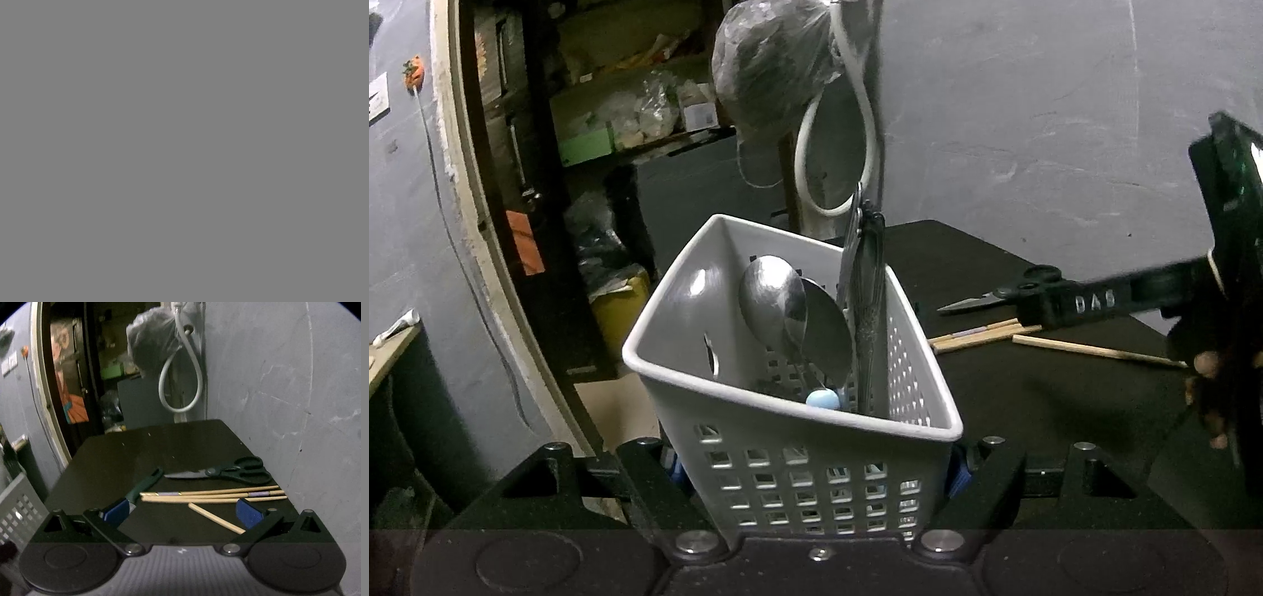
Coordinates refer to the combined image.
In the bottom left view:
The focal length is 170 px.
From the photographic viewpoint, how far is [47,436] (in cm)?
73.2

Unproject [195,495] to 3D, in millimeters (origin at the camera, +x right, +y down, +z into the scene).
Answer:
(21, 57, 263)

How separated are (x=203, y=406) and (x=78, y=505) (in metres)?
0.66

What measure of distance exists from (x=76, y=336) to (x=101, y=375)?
2.024 feet

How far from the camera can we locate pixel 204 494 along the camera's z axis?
0.872 ft

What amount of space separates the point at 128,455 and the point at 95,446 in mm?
154

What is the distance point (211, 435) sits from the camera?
0.46 m

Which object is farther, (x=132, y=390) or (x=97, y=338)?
(x=97, y=338)

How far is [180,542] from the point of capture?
0.665 ft

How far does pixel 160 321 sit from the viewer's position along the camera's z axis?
43.1 centimetres

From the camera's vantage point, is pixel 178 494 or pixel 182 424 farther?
pixel 182 424

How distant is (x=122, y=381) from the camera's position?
100.3cm

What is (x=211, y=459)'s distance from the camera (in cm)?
35.8

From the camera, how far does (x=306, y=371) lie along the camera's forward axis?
0.487ft

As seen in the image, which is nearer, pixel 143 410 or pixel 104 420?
pixel 143 410

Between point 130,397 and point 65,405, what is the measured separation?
96.4 cm

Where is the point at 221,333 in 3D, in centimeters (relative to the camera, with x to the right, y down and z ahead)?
(11.1, -36.6, 37.7)

